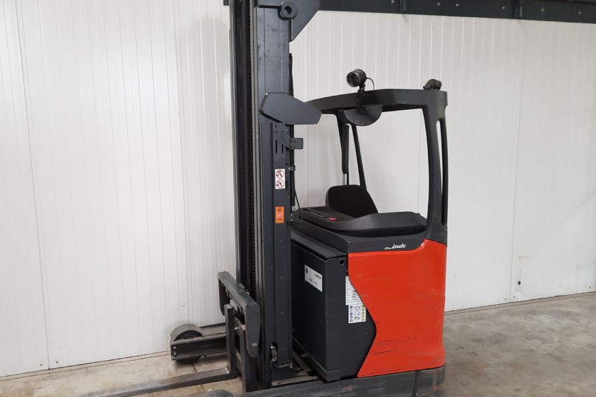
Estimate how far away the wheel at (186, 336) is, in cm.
403.2
